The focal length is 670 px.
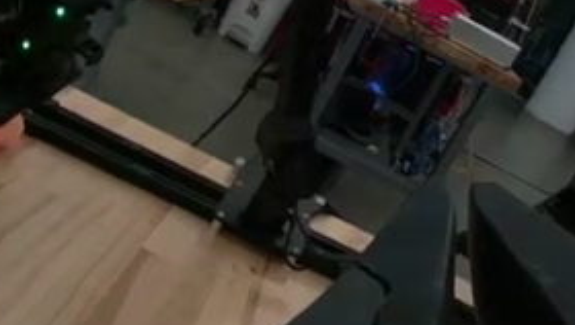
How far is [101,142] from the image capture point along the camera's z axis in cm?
94.7

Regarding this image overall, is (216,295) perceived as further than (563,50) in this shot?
No

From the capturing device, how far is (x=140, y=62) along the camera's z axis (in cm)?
365.4

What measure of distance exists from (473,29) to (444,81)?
3.281 ft

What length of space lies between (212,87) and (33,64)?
310.7 centimetres

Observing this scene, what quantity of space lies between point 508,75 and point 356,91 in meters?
1.069

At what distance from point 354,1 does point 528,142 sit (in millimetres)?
3224

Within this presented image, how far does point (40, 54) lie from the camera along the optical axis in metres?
0.719

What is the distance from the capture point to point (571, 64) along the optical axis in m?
5.259

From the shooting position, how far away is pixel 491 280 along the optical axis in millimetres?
89

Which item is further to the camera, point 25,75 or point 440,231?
point 25,75

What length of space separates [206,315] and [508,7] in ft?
11.356

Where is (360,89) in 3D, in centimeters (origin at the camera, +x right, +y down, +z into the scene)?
(38.0, -37.5, 339.8)

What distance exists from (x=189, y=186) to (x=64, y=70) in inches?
9.81

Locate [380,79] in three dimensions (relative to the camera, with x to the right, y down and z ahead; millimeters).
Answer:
(496, -437, 3457)

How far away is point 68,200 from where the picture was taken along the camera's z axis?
0.825 meters

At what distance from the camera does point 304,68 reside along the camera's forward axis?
81.0cm

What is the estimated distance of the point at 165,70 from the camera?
371.7 centimetres

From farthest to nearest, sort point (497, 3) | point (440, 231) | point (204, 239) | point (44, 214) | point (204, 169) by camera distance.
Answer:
point (497, 3)
point (204, 169)
point (204, 239)
point (44, 214)
point (440, 231)

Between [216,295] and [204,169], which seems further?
[204,169]

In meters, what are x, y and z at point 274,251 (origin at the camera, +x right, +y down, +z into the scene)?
(-0.014, 0.118, 0.915)

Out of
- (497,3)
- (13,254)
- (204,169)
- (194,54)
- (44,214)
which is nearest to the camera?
(13,254)

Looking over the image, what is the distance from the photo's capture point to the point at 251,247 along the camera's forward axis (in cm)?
90.3
